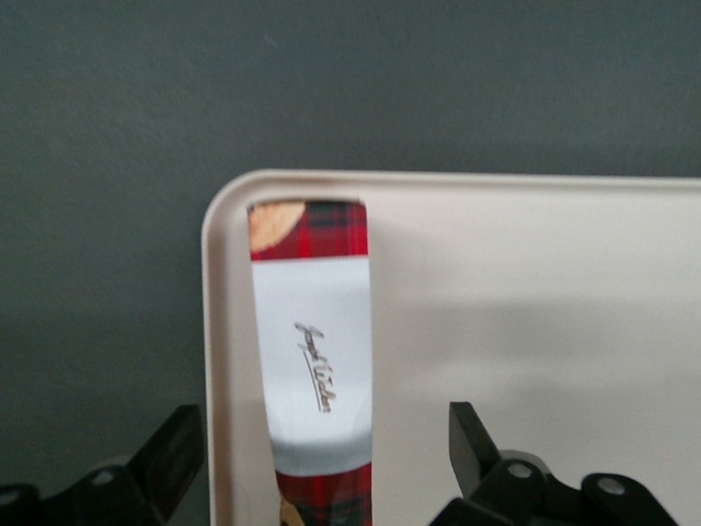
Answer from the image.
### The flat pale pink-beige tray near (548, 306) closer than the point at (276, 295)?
no

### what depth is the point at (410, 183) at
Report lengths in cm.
21 centimeters

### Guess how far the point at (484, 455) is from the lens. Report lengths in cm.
11 centimeters

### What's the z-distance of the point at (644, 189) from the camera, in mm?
221 millimeters

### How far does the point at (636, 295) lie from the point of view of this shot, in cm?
23 centimeters

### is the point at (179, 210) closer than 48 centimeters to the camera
yes

